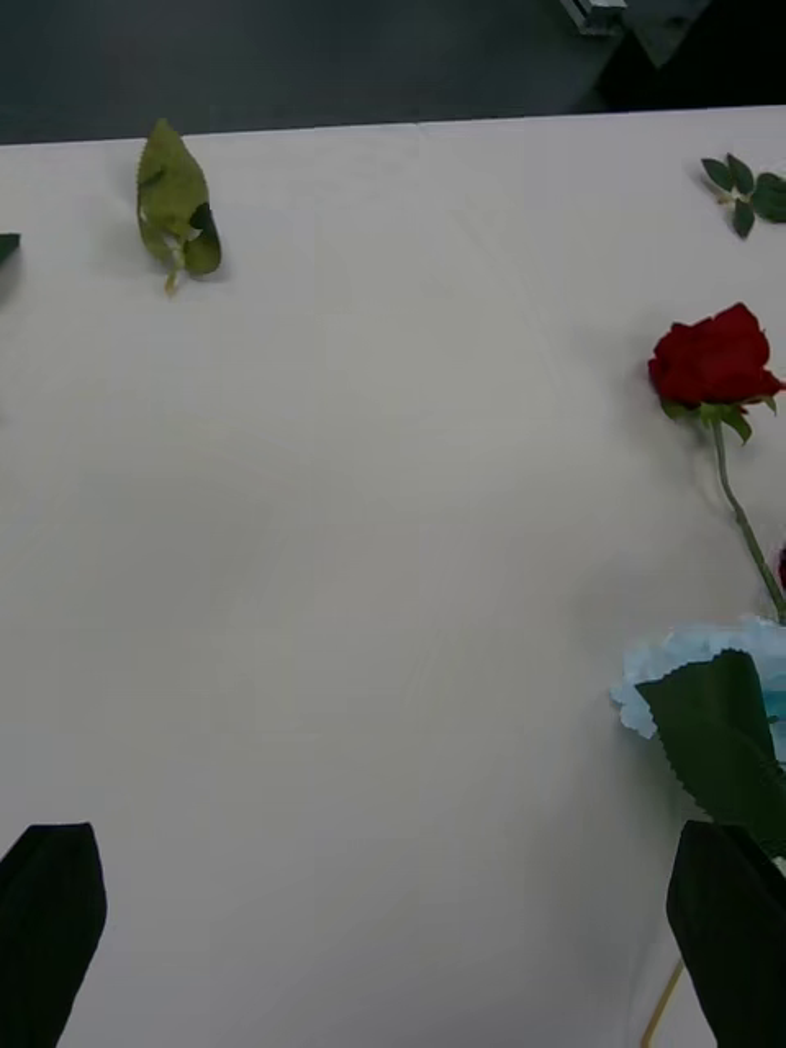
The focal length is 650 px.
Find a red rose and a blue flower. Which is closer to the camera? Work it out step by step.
Red rose: at (732, 354), depth ≈ 43.4 cm
Blue flower: at (639, 667), depth ≈ 38.1 cm
Comparison: 38.1 < 43.4
Answer: blue flower
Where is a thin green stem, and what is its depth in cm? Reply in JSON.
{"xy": [740, 518], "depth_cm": 46.1}
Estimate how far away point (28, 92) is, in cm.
132.7
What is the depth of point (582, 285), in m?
0.50
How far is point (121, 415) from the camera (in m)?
0.34
